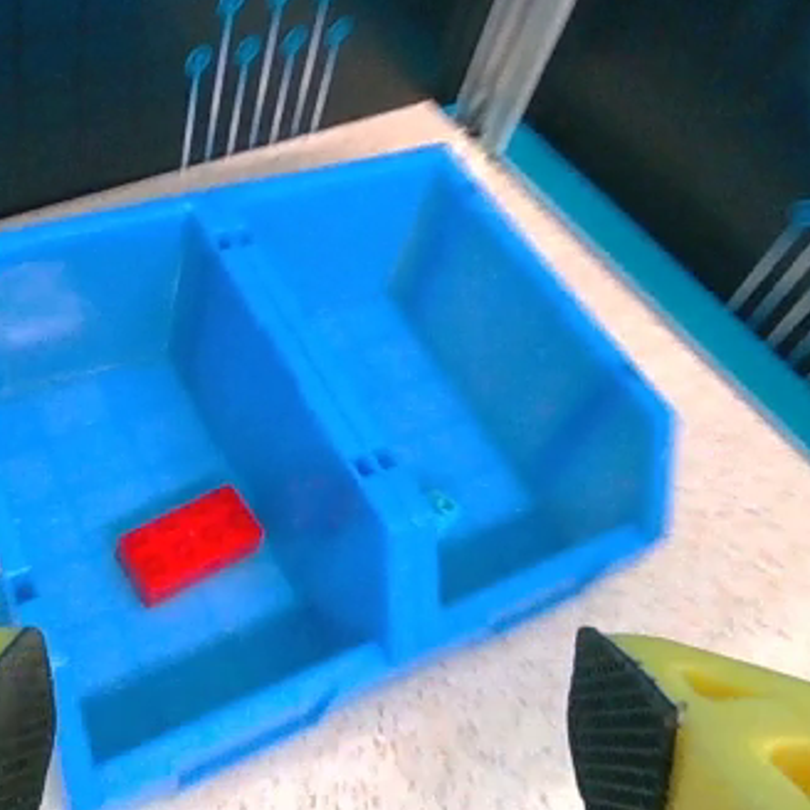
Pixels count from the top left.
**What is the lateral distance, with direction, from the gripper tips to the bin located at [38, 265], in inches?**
left 5.1

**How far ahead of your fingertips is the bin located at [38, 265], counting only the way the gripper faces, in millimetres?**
347

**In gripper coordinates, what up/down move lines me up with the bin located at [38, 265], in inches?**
down 4.2

